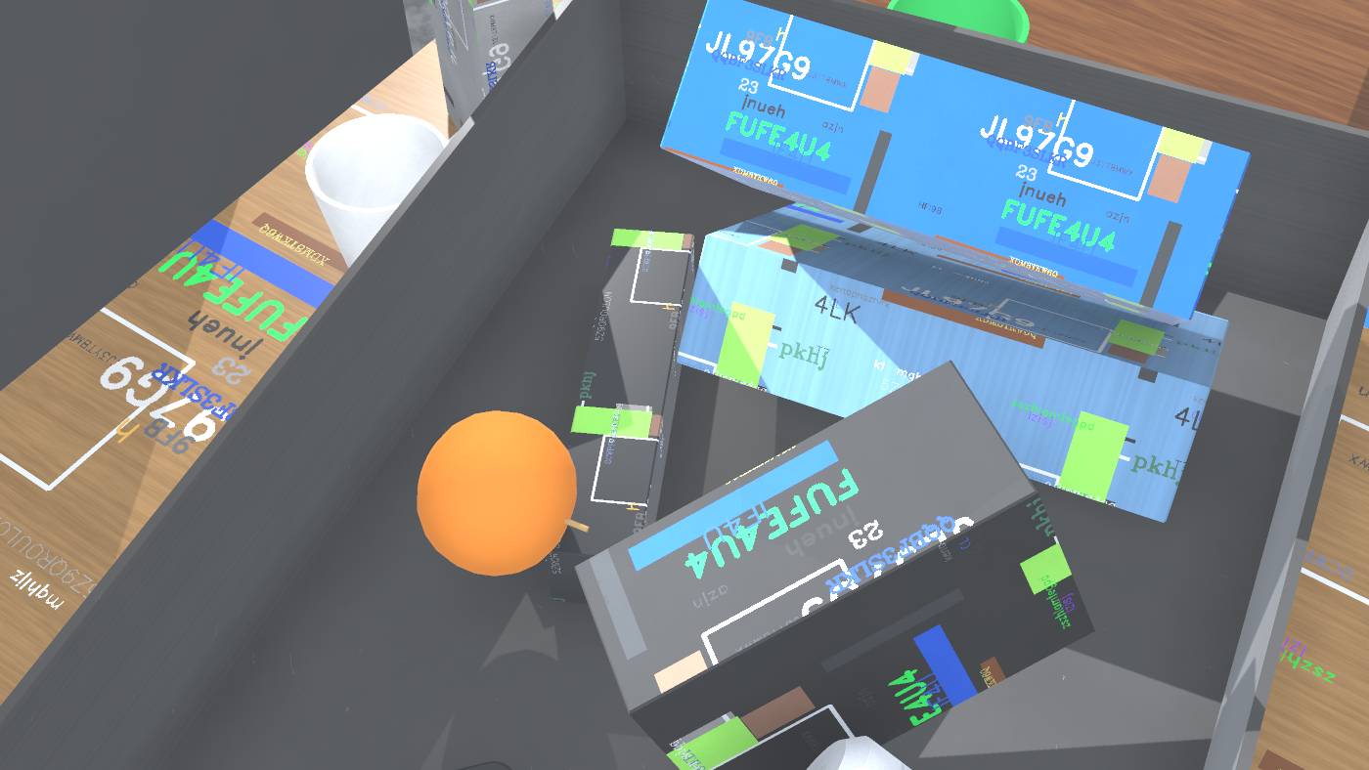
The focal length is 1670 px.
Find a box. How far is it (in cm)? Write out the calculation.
Position in the image: (626, 399)
Edge pixels: (575, 408), (671, 426)
Span in pixels = sqrt((671 - 575)^2 + (426 - 408)^2) = 98 px
True span ≈ 4.4 cm
Distance = focal length * true span / span in pixels = 1670 * 4.4 / 98 = 75.0 cm
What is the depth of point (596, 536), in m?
0.716
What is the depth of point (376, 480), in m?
0.786
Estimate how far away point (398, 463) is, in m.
0.793
